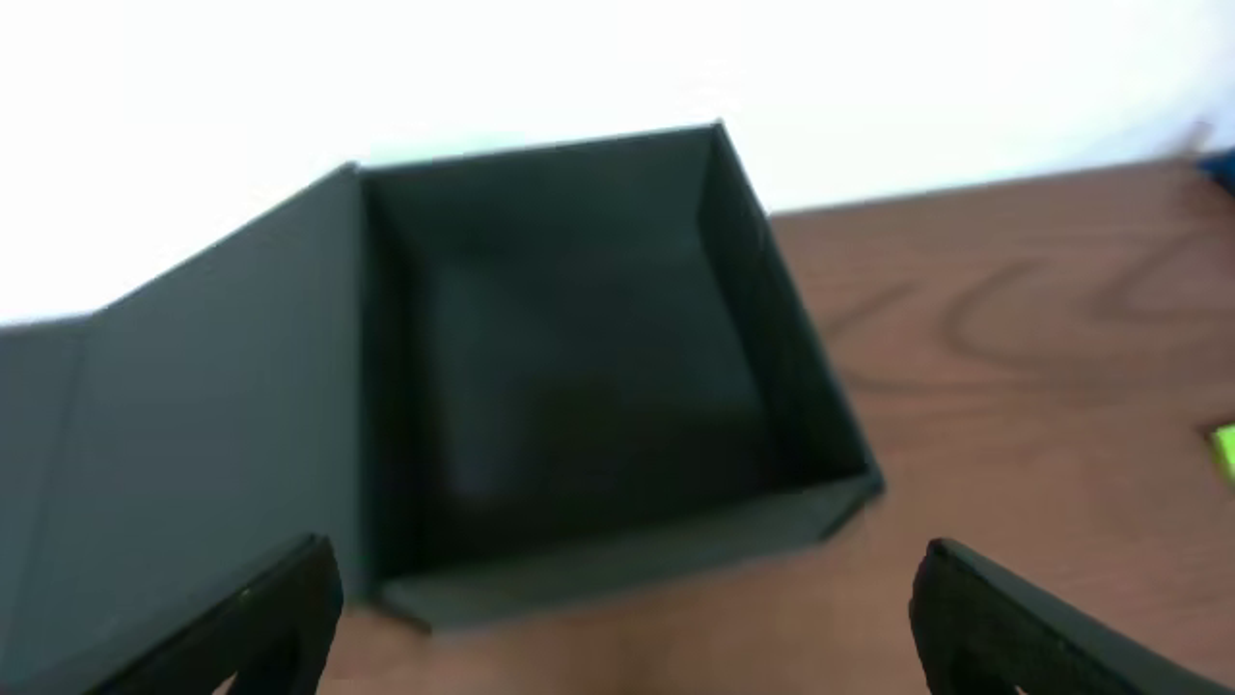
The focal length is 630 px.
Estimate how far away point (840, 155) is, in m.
0.384
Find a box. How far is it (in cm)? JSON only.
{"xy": [477, 373], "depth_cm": 33.4}
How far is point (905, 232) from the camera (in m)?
0.399
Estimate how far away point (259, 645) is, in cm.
7.6
